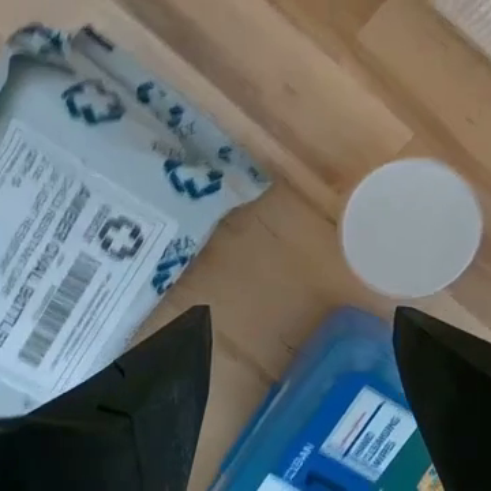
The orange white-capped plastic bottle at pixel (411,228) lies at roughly 5.6 inches from the camera.
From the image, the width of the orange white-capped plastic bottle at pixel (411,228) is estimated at 1.8 inches.
